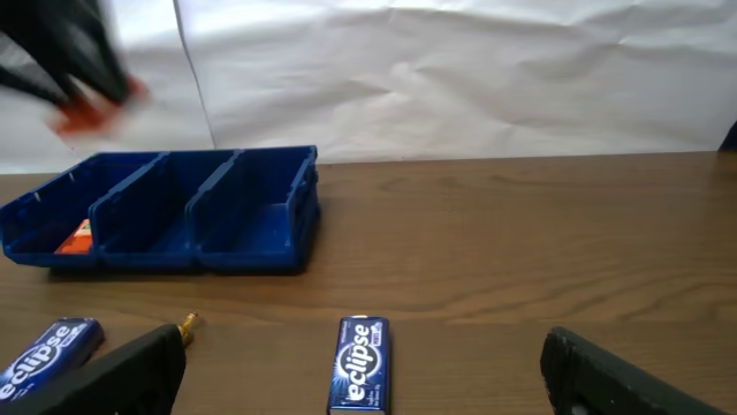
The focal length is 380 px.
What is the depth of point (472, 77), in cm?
53.1
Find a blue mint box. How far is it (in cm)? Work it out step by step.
Pixel: (359, 386)
Opposite edges: (334, 365), (389, 366)
Apparent size = √((389 − 334)² + (366 − 365)²) = 55 px
Physical size ≈ 3.8 cm
Depth = focal length × physical size / apparent size = 380 × 3.8 / 55 = 26.3 cm
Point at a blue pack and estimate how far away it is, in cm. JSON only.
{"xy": [62, 349], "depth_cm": 28.6}
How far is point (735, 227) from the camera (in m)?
0.414
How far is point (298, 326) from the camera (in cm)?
32.4
